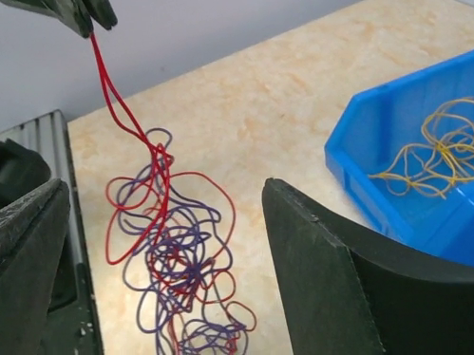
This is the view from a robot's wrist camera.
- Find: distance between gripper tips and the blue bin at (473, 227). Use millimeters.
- 282 mm
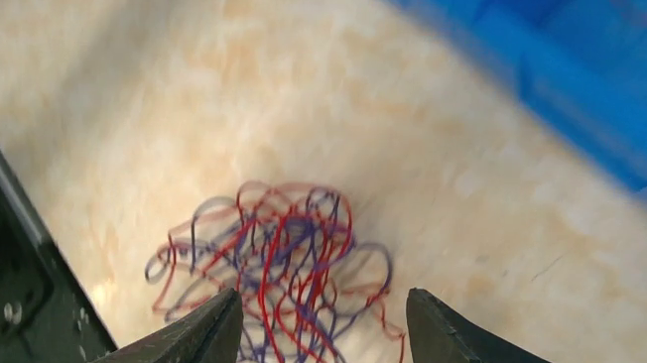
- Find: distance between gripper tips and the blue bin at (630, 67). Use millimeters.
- 189 mm
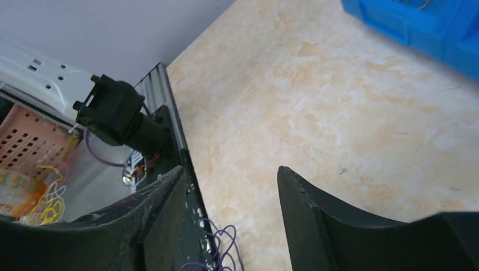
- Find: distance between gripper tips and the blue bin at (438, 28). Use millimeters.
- 201 mm
